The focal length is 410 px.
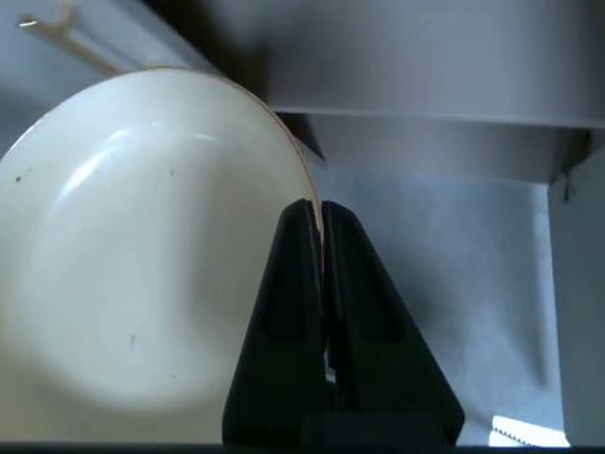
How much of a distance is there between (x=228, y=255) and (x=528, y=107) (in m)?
0.401

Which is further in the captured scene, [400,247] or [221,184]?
[400,247]

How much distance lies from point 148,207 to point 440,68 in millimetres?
404

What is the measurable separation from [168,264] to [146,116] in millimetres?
61

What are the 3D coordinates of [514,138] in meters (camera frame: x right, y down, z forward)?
(0.347, -0.146, 0.682)

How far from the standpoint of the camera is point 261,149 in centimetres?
15.3

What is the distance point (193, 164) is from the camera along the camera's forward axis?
0.547 ft

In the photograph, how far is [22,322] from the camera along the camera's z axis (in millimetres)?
161

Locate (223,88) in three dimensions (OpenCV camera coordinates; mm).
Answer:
(-29, -51, 149)

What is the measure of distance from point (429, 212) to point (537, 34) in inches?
16.67

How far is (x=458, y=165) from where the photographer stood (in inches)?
28.13

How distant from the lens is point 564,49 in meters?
0.423

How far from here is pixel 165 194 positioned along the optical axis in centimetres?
17.0

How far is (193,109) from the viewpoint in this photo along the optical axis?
15.9cm

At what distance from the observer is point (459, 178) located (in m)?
0.795

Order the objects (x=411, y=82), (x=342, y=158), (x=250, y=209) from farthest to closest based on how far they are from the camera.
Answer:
(x=342, y=158)
(x=411, y=82)
(x=250, y=209)

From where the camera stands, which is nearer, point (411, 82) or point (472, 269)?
point (411, 82)

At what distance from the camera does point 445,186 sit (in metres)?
0.805

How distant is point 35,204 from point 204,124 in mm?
80

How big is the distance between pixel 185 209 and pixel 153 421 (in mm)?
82

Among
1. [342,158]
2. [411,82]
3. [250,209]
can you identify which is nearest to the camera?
[250,209]

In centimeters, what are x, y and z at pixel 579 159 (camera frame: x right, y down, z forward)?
(34.6, -8.5, 52.3)

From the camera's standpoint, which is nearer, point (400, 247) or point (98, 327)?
point (98, 327)
